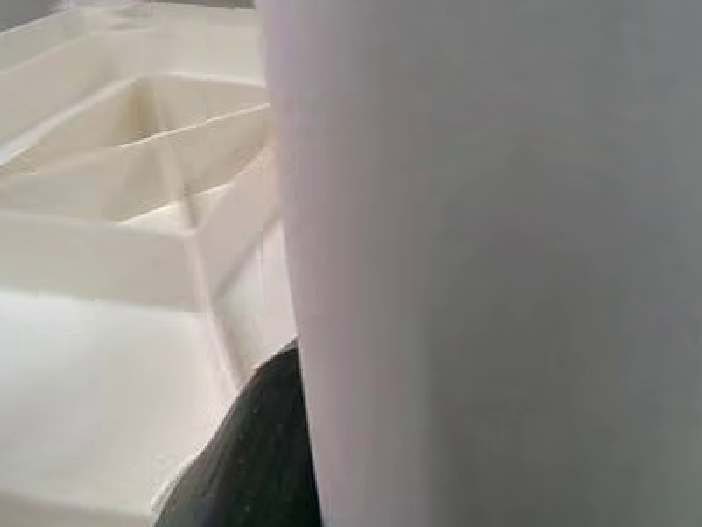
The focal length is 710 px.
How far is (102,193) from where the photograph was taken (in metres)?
0.273

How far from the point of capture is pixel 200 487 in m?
0.063

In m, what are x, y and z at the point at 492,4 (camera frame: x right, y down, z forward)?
(0.009, -0.016, 0.044)

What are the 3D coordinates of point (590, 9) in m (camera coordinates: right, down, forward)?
(0.015, -0.016, 0.043)

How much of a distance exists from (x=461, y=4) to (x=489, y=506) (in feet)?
0.114

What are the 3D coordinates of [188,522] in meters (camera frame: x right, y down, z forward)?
(-0.013, 0.021, 0.059)

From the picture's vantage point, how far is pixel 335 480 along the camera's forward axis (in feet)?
0.184

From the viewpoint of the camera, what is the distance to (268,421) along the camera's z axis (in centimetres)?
6.6

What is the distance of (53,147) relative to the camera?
1.001 ft

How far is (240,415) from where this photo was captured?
6.9 cm

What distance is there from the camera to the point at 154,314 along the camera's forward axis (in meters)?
0.220

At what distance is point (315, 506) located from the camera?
60mm

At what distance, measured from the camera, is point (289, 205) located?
0.057m
